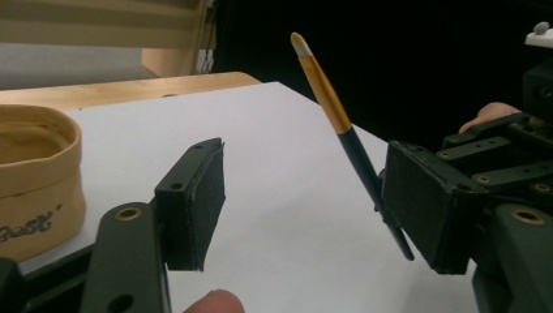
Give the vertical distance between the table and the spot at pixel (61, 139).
61 mm
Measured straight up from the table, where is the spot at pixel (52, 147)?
52 mm
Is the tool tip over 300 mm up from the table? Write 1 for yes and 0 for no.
0
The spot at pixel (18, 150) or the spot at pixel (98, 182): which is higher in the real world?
The spot at pixel (18, 150)
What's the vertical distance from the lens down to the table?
194 mm
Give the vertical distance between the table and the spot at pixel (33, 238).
24 mm
